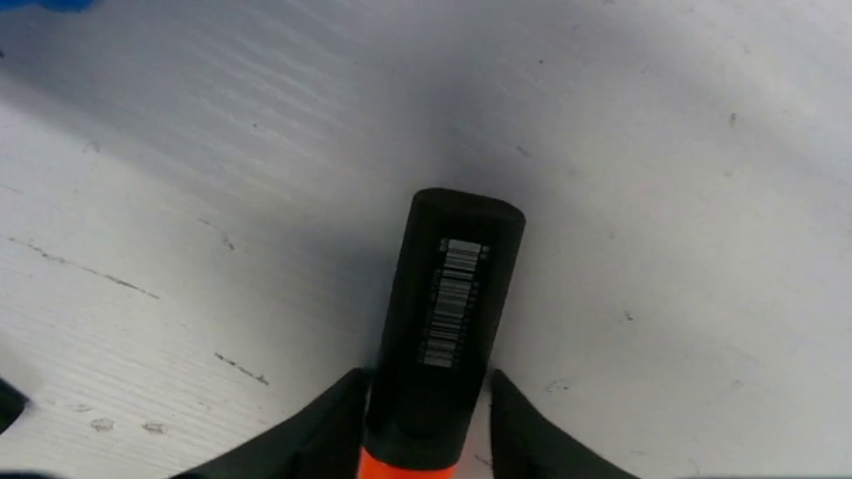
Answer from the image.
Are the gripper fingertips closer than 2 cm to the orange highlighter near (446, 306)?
no

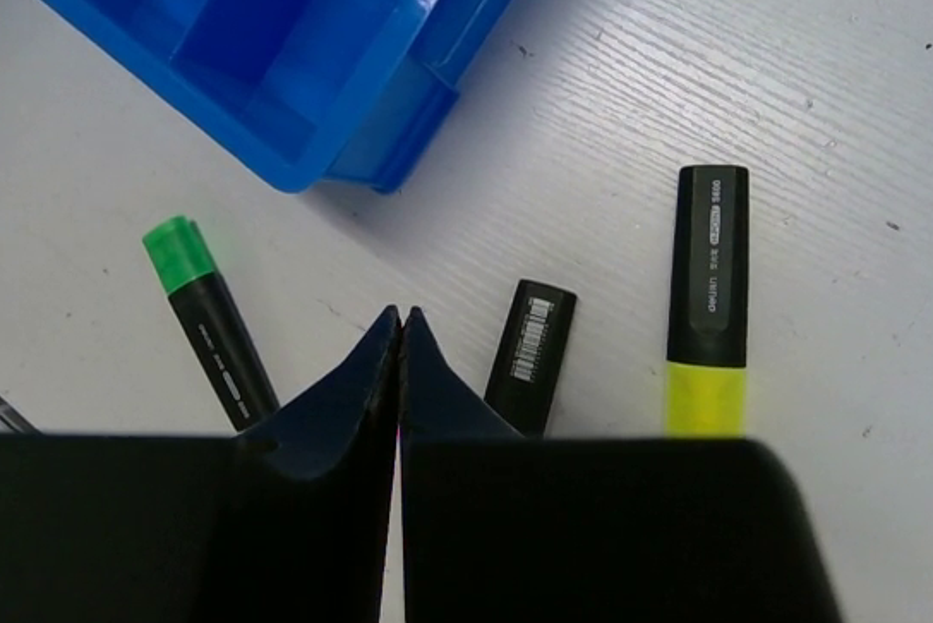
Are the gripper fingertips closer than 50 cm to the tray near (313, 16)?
yes

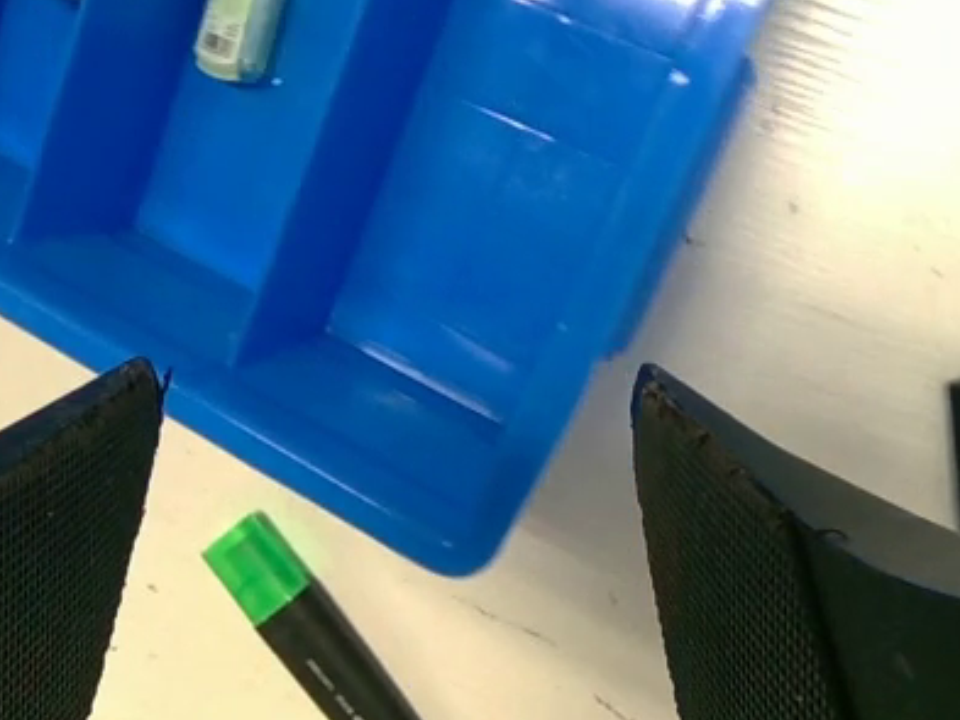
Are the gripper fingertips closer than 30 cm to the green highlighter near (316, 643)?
yes

